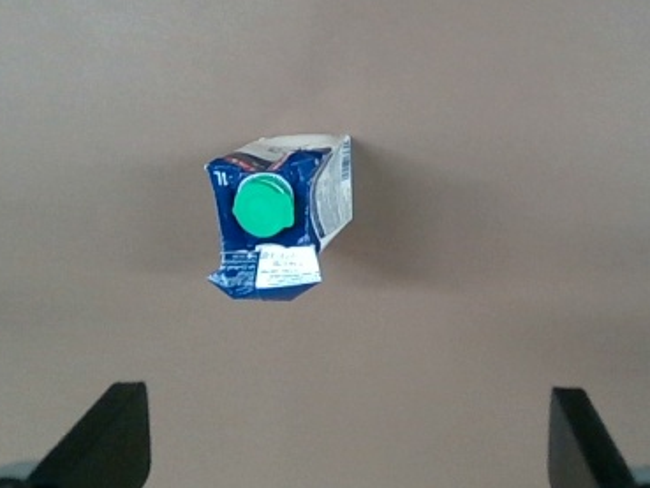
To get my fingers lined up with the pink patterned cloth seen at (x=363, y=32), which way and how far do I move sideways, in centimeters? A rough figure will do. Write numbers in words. Can't see any pink patterned cloth.
